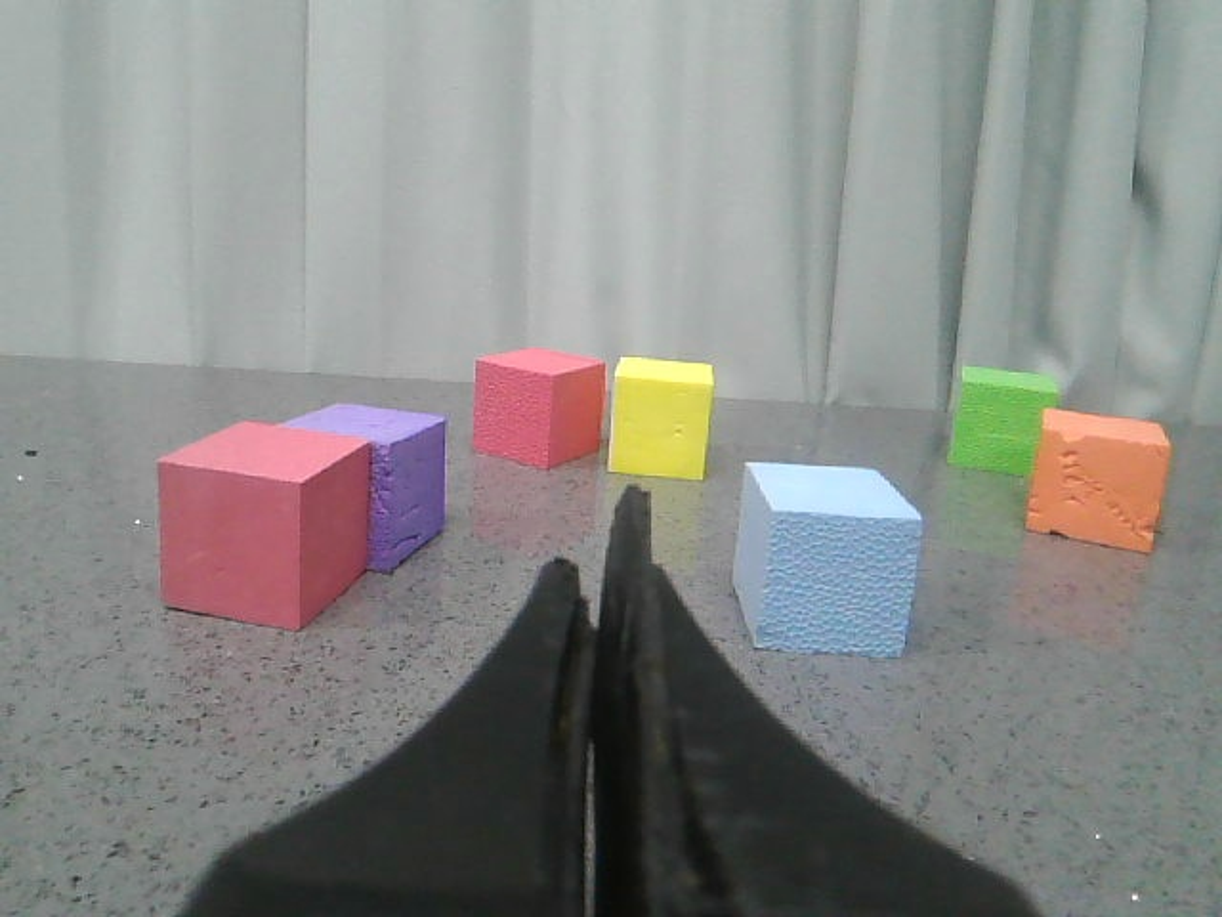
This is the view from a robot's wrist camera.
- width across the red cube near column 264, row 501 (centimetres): 8.0
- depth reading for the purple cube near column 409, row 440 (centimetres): 42.3
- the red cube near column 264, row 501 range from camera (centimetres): 35.3
